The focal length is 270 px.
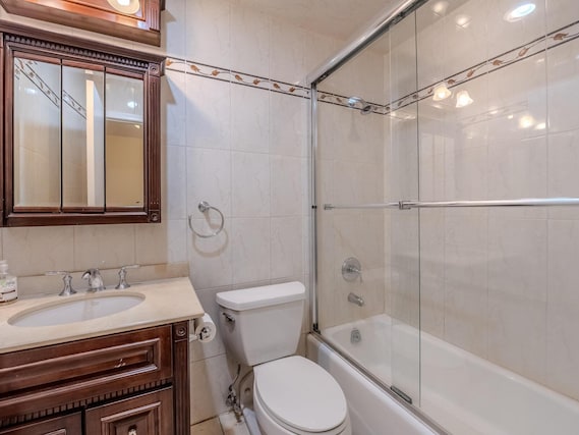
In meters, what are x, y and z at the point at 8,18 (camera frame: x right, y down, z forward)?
(-1.17, -0.82, 1.10)

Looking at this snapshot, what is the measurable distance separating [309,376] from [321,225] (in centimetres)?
87

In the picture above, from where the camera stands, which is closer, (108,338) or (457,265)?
(108,338)

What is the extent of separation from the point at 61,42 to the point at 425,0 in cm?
153

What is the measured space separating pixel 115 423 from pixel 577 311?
179cm

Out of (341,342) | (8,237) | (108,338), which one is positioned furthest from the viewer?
(341,342)

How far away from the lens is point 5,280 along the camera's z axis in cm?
98

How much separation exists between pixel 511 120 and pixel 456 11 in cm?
67

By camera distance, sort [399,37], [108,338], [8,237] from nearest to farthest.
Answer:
[108,338] < [8,237] < [399,37]

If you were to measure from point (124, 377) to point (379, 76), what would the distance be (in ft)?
6.24

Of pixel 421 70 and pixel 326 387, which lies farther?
pixel 421 70

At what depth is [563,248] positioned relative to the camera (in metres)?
1.19

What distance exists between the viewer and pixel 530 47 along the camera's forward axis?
4.11 feet

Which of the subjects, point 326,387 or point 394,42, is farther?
point 394,42

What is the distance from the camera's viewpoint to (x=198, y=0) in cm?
141

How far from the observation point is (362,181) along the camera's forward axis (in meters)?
1.72

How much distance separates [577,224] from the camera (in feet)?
3.76

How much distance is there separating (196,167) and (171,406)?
3.43 ft

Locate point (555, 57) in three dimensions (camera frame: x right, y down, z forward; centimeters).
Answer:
(114, -69, 118)

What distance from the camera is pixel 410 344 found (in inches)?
55.5

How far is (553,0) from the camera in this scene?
3.81ft

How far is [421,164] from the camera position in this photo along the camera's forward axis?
5.45ft

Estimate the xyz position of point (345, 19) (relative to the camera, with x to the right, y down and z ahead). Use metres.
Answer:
(0.34, -1.21, 1.65)
